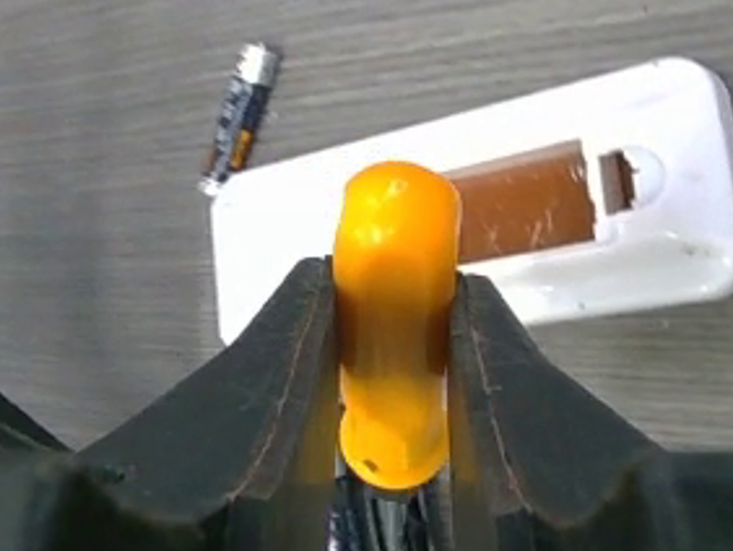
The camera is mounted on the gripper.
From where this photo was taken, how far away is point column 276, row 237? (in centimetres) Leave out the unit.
24.8
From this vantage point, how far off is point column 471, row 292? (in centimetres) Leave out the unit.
13.3
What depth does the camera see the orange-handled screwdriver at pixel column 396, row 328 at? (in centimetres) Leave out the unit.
13.2
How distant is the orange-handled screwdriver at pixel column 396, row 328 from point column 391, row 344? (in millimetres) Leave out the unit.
3
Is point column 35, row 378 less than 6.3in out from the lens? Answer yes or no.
no
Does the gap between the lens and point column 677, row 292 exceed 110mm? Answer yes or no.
yes
